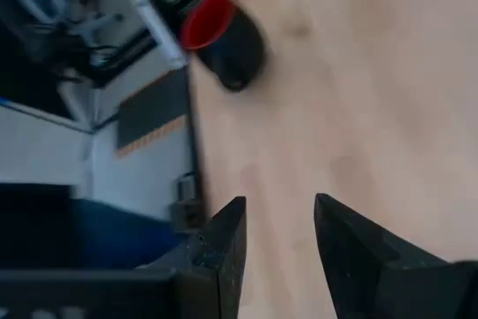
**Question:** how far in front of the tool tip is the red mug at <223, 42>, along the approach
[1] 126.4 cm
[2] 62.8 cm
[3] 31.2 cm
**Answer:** [3]

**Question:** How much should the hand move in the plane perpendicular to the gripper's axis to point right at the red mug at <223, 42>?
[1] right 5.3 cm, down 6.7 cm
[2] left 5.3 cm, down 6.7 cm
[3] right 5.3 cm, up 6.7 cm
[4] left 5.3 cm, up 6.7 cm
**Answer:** [4]

